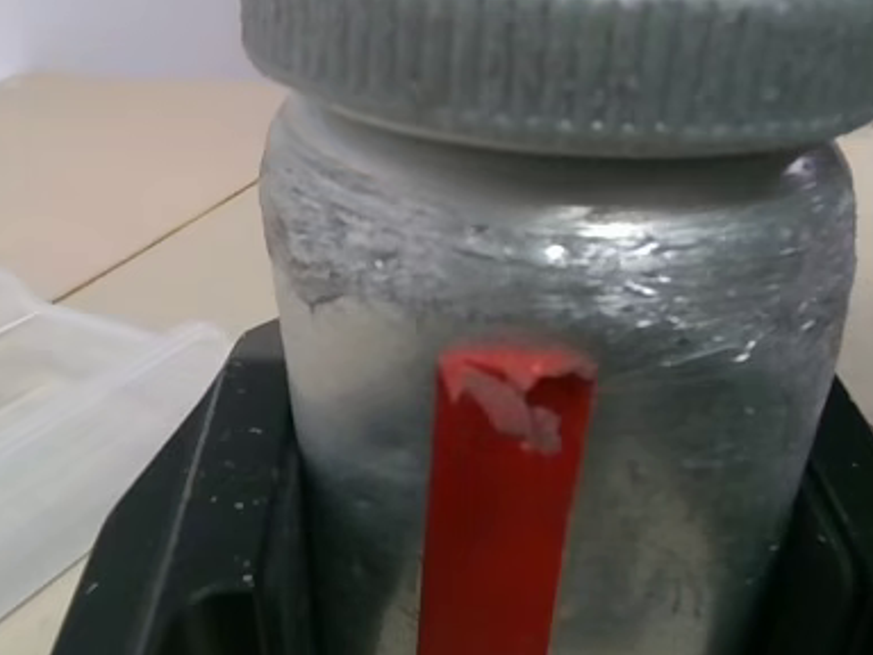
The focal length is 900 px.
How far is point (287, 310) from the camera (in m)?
0.065
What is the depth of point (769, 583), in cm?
6.9
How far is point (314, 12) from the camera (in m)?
0.055
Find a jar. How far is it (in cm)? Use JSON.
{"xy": [564, 415], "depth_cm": 5.6}
